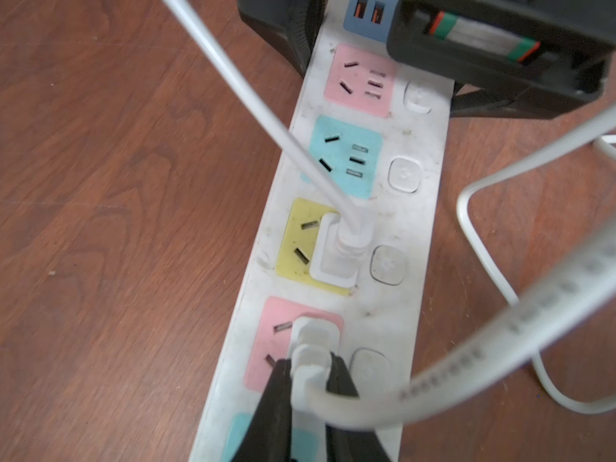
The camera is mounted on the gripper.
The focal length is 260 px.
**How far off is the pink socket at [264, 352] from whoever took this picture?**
around 10.4 cm

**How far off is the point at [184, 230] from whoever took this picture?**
around 14.0 cm

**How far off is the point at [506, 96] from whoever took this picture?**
around 9.2 cm

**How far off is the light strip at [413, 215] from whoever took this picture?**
around 11.6 cm

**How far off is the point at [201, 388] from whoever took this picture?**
around 12.6 cm

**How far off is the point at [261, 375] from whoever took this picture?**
around 10.2 cm

